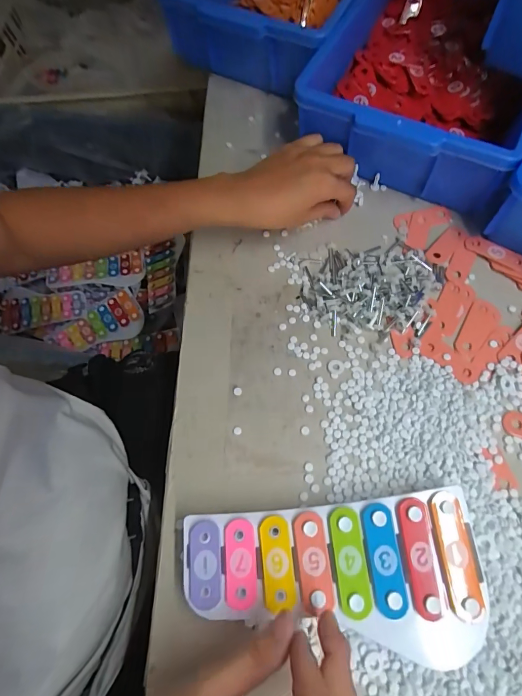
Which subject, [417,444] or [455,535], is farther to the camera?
[417,444]

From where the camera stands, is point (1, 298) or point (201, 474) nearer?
point (201, 474)

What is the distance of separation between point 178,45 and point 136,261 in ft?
1.69

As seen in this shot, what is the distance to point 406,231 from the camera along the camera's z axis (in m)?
0.41

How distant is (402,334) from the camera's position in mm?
374

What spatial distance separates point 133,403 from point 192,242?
0.21m

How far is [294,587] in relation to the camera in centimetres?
28.3

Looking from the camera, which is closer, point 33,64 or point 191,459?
point 191,459

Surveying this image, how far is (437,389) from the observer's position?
34.7 centimetres

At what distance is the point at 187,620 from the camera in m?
0.32

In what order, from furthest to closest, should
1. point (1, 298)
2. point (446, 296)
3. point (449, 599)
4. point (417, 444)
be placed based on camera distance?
point (1, 298), point (446, 296), point (417, 444), point (449, 599)

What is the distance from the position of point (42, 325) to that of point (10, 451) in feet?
2.41

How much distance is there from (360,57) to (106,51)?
3.083 ft

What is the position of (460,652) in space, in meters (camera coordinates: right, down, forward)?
(0.143, 0.214, 0.263)

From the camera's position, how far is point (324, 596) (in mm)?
277

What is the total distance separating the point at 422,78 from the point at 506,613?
0.55m

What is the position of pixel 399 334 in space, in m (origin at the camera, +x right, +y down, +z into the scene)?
(0.147, -0.015, 0.375)

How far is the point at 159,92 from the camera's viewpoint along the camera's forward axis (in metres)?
0.89

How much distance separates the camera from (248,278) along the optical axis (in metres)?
0.41

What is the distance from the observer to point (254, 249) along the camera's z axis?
0.43 metres

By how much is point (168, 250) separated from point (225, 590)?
79.5 cm

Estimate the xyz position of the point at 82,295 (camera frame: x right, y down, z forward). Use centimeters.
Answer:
(-42.4, -13.2, 92.8)

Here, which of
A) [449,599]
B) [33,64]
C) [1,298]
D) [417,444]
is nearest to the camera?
[449,599]
